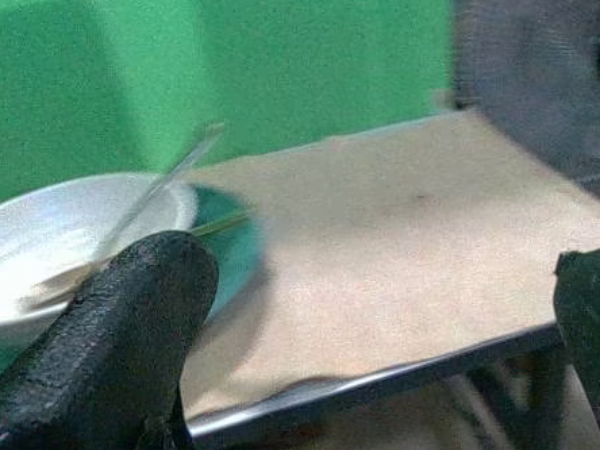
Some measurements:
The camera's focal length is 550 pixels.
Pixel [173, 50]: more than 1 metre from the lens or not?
nope

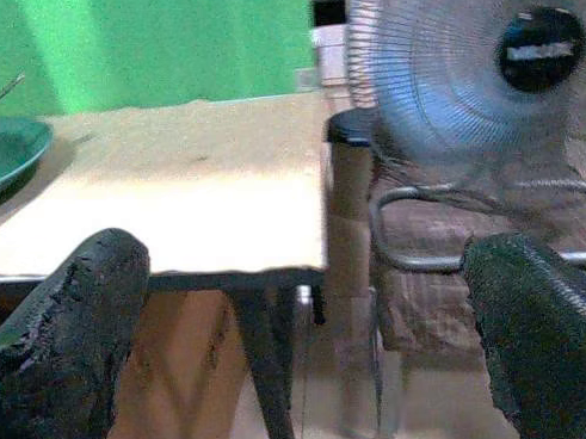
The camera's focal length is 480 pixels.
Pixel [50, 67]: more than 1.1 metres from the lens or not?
nope

